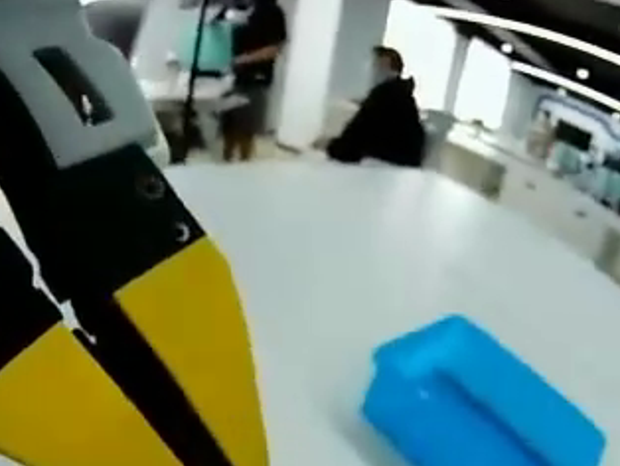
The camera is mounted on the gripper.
How far away from the viewer does the point at column 20, row 457 sit in millimetres?
~48 millimetres
what is distance of the point at column 492, row 62 to the camera
Use millimetres.
~5149 millimetres
How far back from the lens is the point at column 230, row 222 in millimetres?
~539 millimetres
how far away is the point at column 312, row 255 from the camera in this shot
Use millimetres.
~493 millimetres
Figure out whether the point at column 376, row 4 or the point at column 421, row 125 is nearer the camera.
The point at column 421, row 125
